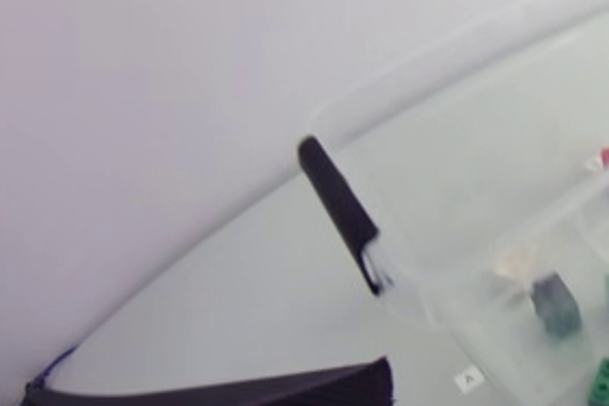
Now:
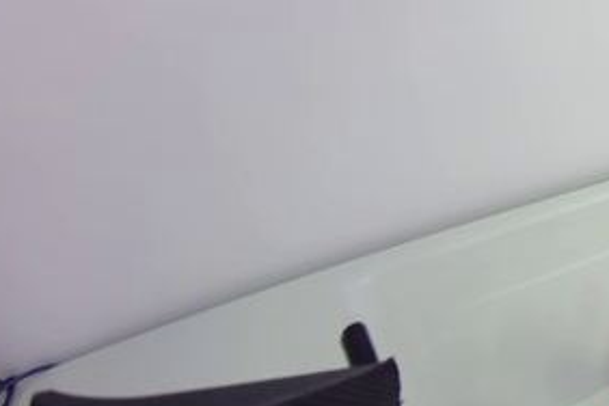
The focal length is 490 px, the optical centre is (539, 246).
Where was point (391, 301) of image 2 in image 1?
[345, 128]
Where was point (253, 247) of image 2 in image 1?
[233, 169]
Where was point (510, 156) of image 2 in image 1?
[454, 27]
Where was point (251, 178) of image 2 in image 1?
[217, 104]
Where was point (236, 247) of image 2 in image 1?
[218, 174]
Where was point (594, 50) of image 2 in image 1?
out of view
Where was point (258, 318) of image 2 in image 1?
[250, 231]
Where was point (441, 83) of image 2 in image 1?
out of view
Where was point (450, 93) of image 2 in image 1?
out of view
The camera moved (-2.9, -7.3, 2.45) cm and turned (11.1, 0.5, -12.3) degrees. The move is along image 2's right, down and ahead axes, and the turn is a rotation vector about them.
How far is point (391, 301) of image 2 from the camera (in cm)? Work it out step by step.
Same point in image 1: (345, 128)
Lens distortion: too large to triangulate
Depth by eye ≈ 26.7 cm
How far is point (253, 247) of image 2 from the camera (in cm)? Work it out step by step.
Same point in image 1: (233, 169)
Lens distortion: too large to triangulate
Depth by eye ≈ 49.6 cm
